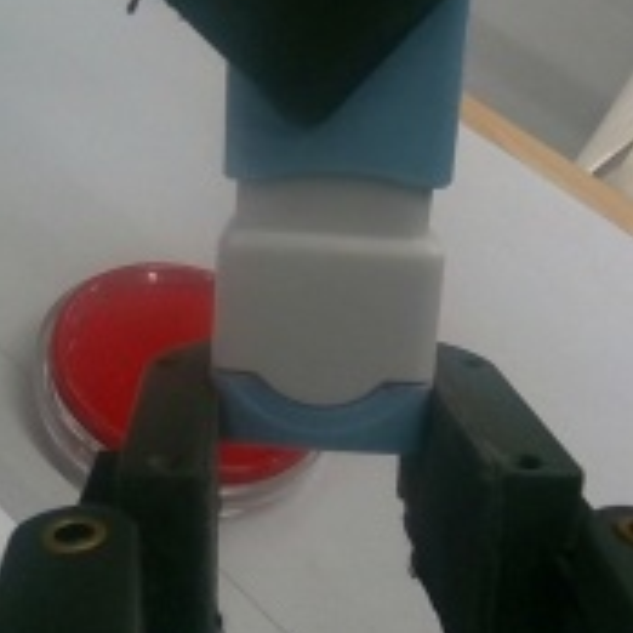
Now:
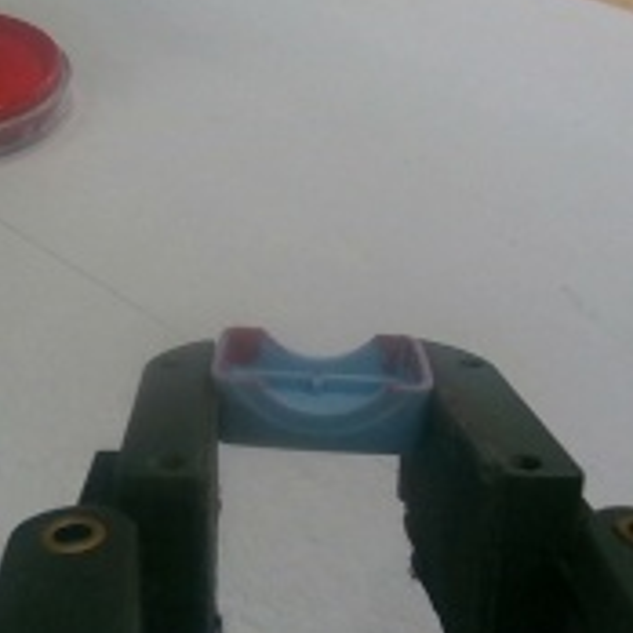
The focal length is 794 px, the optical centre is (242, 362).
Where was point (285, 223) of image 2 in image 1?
out of view
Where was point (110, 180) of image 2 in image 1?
[384, 561]
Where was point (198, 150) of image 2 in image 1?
hidden
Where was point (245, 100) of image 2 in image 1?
hidden
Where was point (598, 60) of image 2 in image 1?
out of view
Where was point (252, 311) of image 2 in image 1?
out of view
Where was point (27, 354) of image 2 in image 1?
out of view
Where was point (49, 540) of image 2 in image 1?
on the gripper
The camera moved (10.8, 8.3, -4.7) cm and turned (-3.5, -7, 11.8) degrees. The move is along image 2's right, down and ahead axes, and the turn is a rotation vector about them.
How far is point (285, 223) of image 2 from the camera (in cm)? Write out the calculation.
Match in image 1: out of view, so can't triangulate
Depth ≈ 23.4 cm
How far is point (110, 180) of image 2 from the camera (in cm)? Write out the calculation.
Match in image 1: (384, 561)
Lens distortion: small
With the camera's turn undone = (384, 561) rotated by (3.5, 7, -11.8) degrees = (518, 472)
Disparity in x = 518 - 110 = 408 px
Pixels from centre = 518 - 242 = 276 px
Depth = (focal length × move right - pixels from centre × move ahead) / disparity = (794 × 10.8 - 276 × (-4.7)) / 408 = (8575.2 - (-1297.2)) / 408 = 9872.4 / 408 = 24.2 cm
